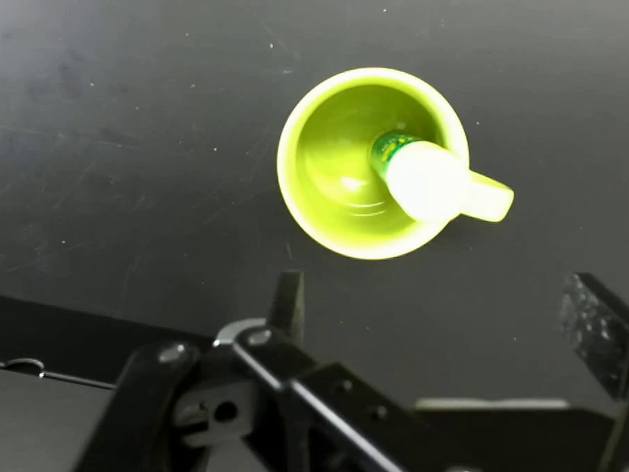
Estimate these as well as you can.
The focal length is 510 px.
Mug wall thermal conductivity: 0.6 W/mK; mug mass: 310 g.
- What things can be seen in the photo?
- A cup, a white-and-green tube, and a gripper
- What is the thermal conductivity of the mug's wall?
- 0.6 W/mK
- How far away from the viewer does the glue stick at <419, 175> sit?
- 8.9 inches
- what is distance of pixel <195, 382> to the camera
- 4.3 inches
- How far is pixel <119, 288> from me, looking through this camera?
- 13.8 inches
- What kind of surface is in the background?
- A dark, lightly scratched flat surface
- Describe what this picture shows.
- A black robot gripper is near a yellow-green mug that has a white-and-green tube standing inside it, on a dark surface.
